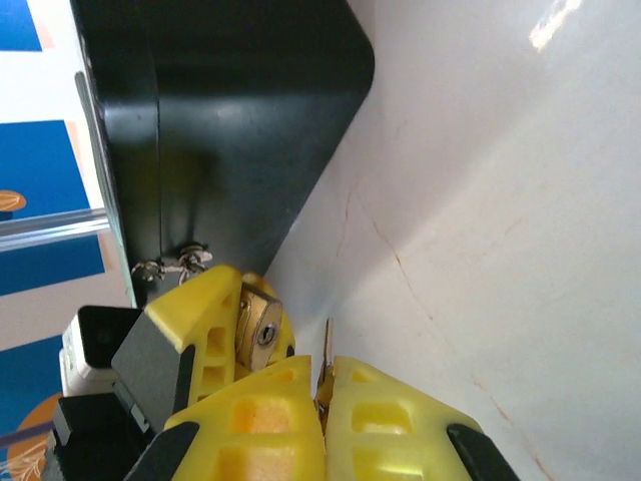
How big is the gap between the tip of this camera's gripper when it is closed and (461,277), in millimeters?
52

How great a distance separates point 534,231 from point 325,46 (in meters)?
0.081

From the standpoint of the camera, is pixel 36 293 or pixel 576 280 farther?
pixel 36 293

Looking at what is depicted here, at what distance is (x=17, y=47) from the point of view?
53.2cm

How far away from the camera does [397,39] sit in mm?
118

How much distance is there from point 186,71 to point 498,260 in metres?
0.095

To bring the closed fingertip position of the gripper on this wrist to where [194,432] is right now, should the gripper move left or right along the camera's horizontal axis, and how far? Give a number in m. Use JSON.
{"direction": "left", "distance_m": 0.021}

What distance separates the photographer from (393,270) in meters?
0.145

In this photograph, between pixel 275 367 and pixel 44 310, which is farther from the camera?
pixel 44 310

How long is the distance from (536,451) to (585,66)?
9.6 cm

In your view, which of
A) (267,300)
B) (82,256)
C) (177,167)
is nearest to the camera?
(177,167)

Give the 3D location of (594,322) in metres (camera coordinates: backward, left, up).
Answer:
(-0.085, -0.060, -0.018)

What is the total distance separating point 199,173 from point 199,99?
0.114 ft

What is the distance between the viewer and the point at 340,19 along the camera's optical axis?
12.8 cm

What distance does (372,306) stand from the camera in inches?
6.45

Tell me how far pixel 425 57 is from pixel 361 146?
42 mm

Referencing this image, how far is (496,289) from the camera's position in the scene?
0.106 metres

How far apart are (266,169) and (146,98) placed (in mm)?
59

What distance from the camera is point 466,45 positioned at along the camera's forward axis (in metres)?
0.098

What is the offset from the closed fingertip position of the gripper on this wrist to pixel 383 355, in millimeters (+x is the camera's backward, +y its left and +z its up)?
(-70, -26, -14)

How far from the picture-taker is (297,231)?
21.4 cm

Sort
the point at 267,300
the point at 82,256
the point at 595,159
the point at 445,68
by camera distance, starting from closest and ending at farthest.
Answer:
the point at 595,159 → the point at 445,68 → the point at 267,300 → the point at 82,256

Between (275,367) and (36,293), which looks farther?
(36,293)

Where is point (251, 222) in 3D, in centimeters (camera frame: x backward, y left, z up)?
(-19.1, 3.2, 0.8)

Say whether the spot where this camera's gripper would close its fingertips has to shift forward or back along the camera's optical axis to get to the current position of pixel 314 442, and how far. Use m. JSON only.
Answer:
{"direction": "back", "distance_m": 0.034}

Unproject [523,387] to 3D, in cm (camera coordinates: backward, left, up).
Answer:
(-10.5, -5.5, -3.9)

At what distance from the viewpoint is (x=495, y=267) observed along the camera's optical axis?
0.105 metres
